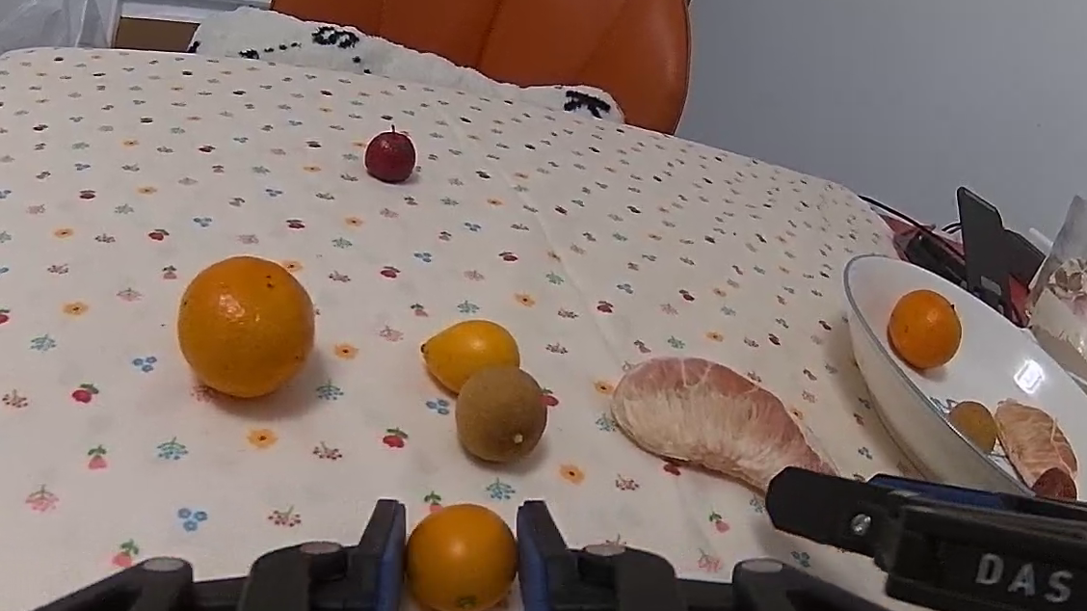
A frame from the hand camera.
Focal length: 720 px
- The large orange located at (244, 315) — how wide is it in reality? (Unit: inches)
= 1.4
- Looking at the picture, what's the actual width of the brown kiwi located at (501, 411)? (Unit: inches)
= 1.0
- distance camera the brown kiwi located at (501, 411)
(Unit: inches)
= 7.4
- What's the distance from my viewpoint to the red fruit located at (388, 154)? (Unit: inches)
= 12.7
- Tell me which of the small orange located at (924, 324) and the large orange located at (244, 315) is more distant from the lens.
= small orange
